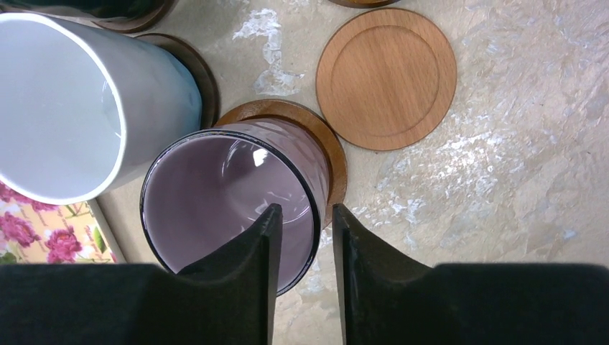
**If objects are stored in an array ordered by image column, with index 0 at the left, which gets index 0: the purple mug near (x=248, y=164) or the white mug near (x=100, y=96)?**
the white mug

**A lid slides in horizontally and hides the white mug near (x=100, y=96) only after hiding the purple mug near (x=248, y=164). From which side of the image does it enter: right or left?**
right

